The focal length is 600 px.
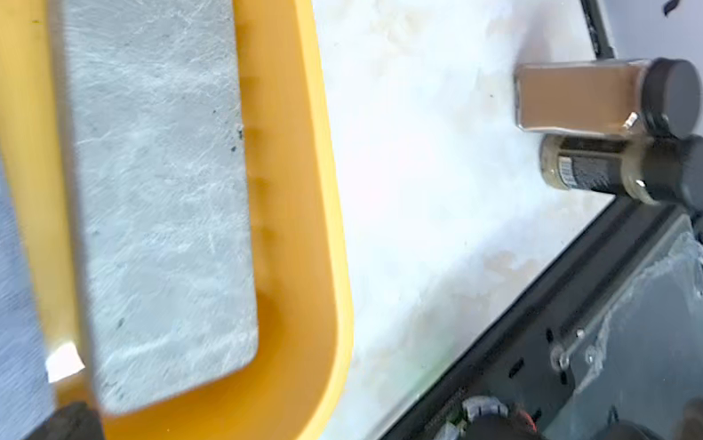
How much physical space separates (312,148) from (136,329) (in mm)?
97

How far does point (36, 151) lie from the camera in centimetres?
25.4

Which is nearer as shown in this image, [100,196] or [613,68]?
[100,196]

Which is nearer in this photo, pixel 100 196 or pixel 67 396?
pixel 100 196

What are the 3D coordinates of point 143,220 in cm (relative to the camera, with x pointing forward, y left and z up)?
(24.8, 8.4, 0.2)

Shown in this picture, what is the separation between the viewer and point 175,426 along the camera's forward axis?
0.270m

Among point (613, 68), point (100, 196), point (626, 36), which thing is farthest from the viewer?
point (626, 36)

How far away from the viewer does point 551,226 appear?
1.487 feet

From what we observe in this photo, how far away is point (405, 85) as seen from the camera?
1.182 feet

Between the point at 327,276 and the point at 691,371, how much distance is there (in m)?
0.455

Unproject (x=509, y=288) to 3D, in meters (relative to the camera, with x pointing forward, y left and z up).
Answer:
(0.434, -0.113, -0.042)

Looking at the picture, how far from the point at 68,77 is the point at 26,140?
1.69 inches

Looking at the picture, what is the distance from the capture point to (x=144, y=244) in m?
0.250

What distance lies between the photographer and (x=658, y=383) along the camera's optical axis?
53.9 centimetres

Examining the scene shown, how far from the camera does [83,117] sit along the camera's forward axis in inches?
8.98

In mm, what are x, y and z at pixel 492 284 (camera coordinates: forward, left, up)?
(425, -99, -38)

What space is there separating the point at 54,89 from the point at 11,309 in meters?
0.081

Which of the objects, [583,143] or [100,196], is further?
[583,143]

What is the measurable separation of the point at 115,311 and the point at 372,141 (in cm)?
16.7

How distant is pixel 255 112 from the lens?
276 millimetres

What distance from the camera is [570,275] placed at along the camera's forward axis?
0.469 m

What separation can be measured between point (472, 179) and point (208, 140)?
20.3cm

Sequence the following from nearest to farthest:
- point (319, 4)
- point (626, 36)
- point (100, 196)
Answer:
point (100, 196) < point (319, 4) < point (626, 36)
